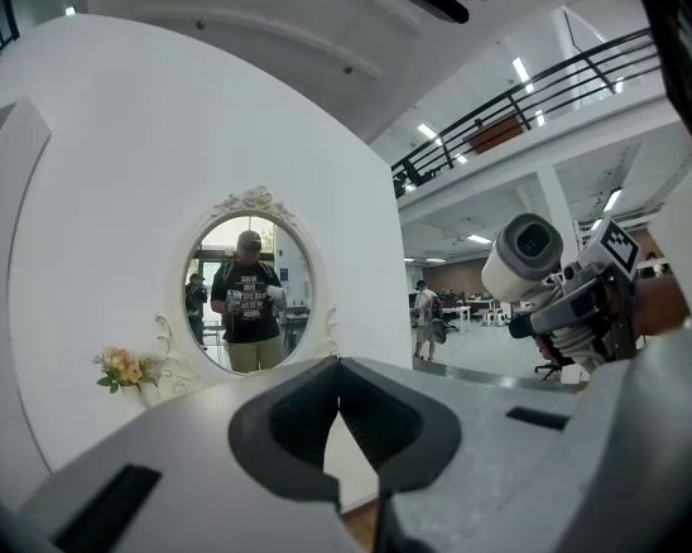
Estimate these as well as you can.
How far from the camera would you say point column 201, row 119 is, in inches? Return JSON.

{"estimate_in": 19.2}

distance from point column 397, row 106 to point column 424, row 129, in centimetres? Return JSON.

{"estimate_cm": 127.8}

